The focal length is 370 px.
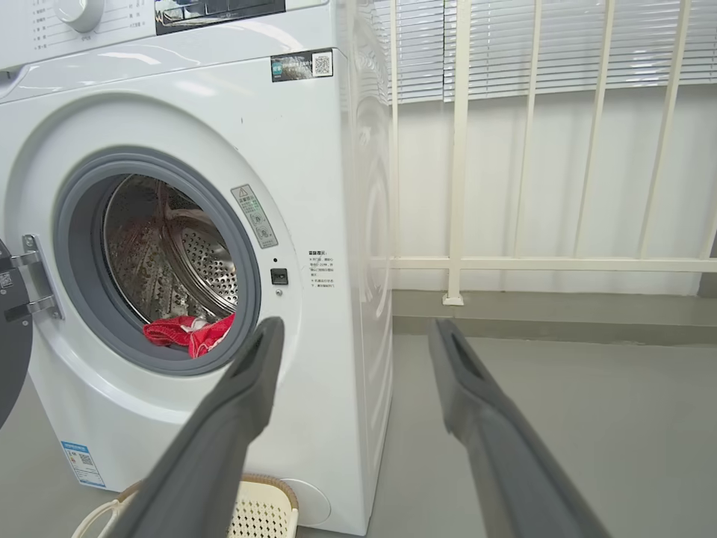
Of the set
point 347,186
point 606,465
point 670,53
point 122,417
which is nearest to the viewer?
point 347,186

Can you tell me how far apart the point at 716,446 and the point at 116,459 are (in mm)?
1110

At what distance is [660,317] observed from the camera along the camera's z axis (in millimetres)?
1044

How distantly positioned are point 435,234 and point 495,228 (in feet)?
0.629

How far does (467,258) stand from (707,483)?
731 mm

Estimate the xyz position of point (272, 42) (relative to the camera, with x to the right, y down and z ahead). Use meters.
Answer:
(-0.086, -0.228, 0.358)

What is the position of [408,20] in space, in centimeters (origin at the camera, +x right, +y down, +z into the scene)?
(14.1, -70.7, 102.4)

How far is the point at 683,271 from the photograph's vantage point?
3.637ft

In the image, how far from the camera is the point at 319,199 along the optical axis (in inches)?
15.68

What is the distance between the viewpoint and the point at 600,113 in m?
1.037

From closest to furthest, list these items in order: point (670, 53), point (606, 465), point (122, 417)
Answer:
point (122, 417)
point (606, 465)
point (670, 53)

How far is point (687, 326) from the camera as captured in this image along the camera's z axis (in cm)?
99.1

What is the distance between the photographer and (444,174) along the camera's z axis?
1137mm

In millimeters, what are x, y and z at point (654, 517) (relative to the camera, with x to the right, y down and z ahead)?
(470, 395, 572)

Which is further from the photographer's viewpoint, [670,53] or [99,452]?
[670,53]

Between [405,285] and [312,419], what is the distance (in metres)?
0.855

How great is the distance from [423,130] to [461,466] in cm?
89.5

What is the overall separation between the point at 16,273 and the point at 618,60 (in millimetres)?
1429

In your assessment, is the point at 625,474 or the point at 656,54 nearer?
the point at 625,474

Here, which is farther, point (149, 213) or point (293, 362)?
point (149, 213)

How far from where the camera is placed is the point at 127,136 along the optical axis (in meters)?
0.430

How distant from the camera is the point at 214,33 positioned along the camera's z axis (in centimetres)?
36.5

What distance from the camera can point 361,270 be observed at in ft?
1.569
